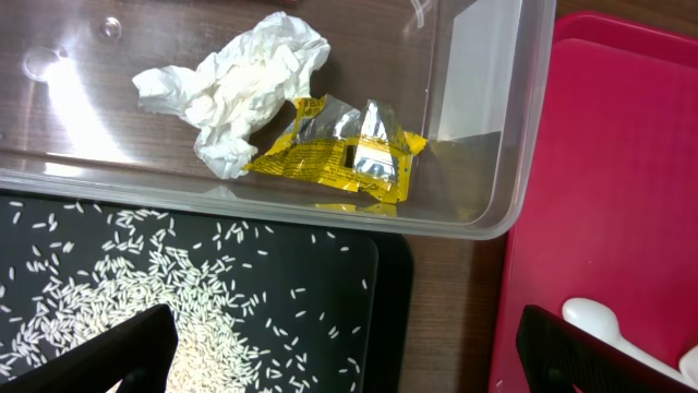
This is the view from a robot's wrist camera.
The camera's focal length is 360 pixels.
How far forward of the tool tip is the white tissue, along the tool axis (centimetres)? The white tissue: 12.6 cm.
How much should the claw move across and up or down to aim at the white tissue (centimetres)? Move 6.7 cm left and 3.6 cm up.
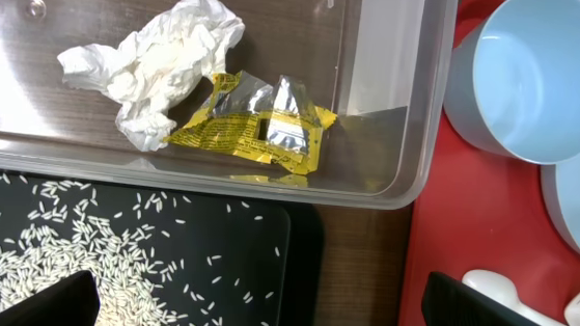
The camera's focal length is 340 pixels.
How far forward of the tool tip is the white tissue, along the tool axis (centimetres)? The white tissue: 12.6 cm.
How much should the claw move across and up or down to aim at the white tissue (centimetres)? Move 6.7 cm left and 3.6 cm up.
